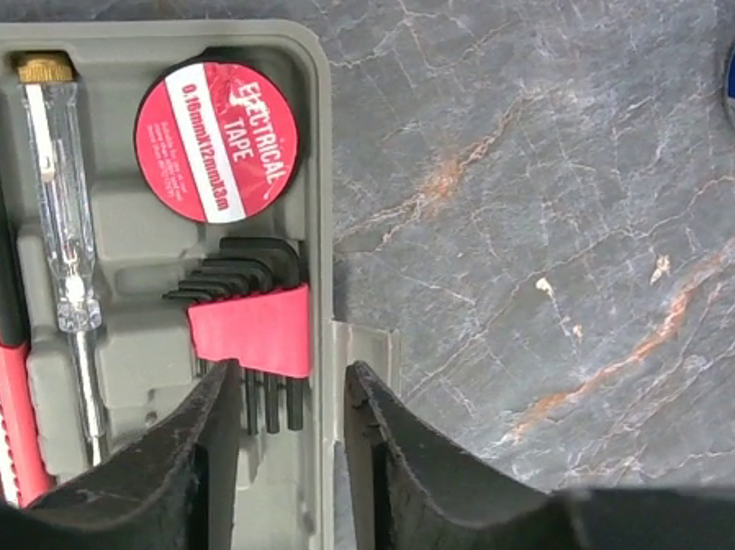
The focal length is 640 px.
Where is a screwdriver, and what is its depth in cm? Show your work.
Location: (46, 81)
Endpoints: (47, 261), (94, 254)
Span in pixels = √((94 − 47)² + (261 − 254)²) = 48 px
Physical span ≈ 1.2 cm
Depth = focal length × physical span ÷ span in pixels = 640 × 1.2 ÷ 48 = 16.0 cm
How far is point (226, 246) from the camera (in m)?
0.18
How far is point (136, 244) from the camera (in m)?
0.18
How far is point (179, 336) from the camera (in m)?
0.19
